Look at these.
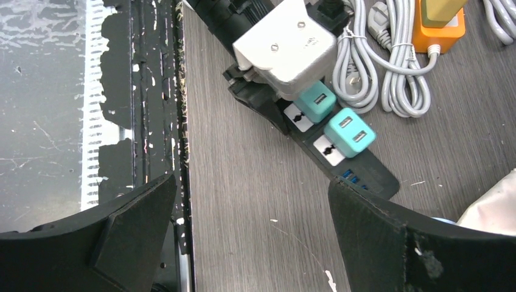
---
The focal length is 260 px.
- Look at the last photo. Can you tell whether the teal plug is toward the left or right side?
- Right.
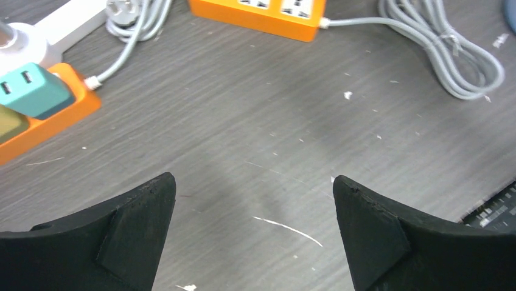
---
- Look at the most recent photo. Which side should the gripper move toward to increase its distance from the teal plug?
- Right.
